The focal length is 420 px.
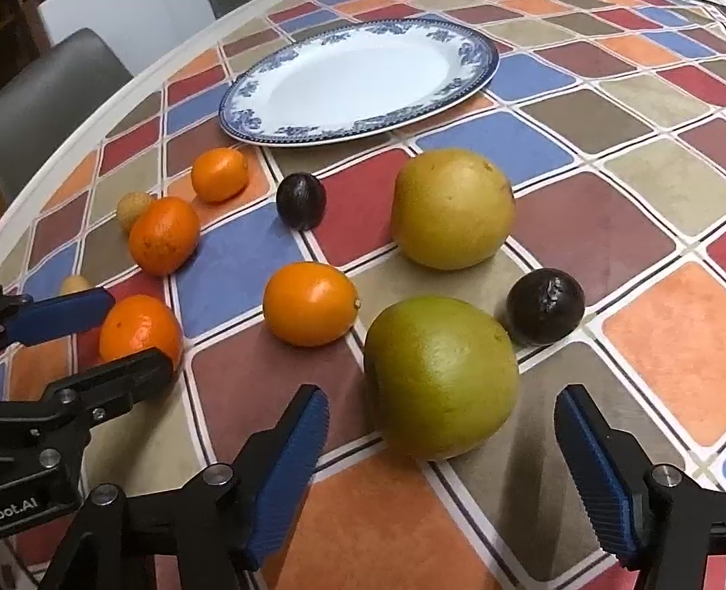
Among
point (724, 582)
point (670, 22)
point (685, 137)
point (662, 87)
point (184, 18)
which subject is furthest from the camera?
point (184, 18)

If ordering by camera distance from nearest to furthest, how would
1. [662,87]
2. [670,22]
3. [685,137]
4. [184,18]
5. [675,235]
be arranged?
[675,235] → [685,137] → [662,87] → [670,22] → [184,18]

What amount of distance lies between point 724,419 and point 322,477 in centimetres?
15.0

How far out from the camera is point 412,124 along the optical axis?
0.25 meters

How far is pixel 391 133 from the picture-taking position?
0.24 m

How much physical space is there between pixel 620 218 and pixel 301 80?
26.8 cm

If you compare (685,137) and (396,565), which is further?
(685,137)

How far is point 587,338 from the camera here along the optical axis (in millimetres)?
144

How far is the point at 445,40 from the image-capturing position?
0.31m

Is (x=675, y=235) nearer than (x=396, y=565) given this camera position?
No

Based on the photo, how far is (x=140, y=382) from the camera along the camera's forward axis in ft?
0.46

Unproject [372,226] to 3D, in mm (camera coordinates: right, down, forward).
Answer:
(4, -33, 201)

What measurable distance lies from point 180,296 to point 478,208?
15.1 centimetres

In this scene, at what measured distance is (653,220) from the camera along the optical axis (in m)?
0.17

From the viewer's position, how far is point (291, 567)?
0.12m

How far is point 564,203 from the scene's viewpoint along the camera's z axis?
18.5cm

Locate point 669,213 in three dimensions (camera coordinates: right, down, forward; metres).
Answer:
(0.152, -0.041, 0.168)

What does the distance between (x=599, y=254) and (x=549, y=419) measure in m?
0.08

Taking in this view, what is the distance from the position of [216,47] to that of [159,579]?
0.56 meters

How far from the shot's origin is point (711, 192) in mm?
169

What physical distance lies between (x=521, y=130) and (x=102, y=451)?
0.28 metres

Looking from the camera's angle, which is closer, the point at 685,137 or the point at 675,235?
the point at 675,235

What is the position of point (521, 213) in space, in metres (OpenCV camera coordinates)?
(0.074, -0.038, 0.186)
